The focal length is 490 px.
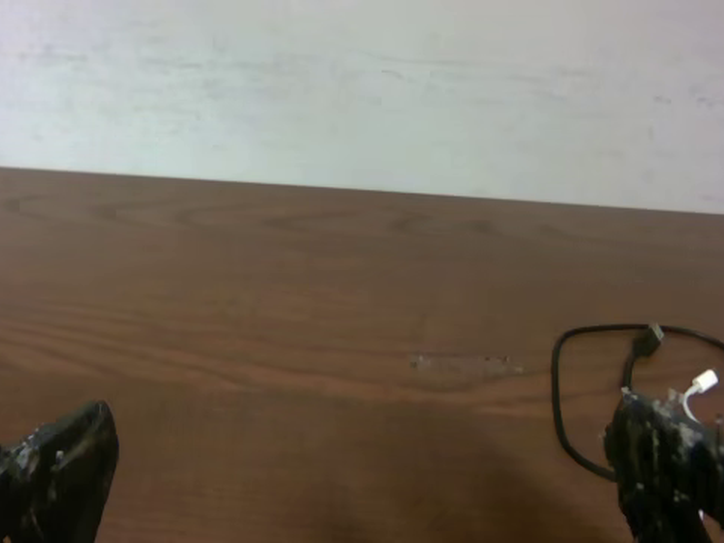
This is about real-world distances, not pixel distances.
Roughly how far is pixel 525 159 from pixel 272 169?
1.012 feet

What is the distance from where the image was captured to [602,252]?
1.666 feet

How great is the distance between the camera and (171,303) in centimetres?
40.2

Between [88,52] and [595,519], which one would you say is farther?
[88,52]

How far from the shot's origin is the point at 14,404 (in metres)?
0.30

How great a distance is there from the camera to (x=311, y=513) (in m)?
0.26

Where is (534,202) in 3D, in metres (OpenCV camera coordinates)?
(0.213, -0.085, 0.609)

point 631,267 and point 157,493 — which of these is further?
point 631,267

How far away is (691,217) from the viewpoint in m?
0.59

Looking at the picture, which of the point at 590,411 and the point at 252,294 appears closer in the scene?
the point at 590,411

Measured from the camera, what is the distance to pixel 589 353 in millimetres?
373

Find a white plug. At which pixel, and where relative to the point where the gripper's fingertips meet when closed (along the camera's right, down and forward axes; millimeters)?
(702, 383), offset (242, 45, 253)

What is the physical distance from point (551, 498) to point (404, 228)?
1.057 feet

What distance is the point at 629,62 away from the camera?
1.707 feet

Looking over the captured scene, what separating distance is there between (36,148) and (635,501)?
74.8 centimetres

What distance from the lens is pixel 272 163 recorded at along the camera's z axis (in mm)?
611

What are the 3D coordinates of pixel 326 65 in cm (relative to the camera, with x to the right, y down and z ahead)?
(-4.0, -23.1, 54.7)

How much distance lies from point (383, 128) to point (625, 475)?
1.733 ft
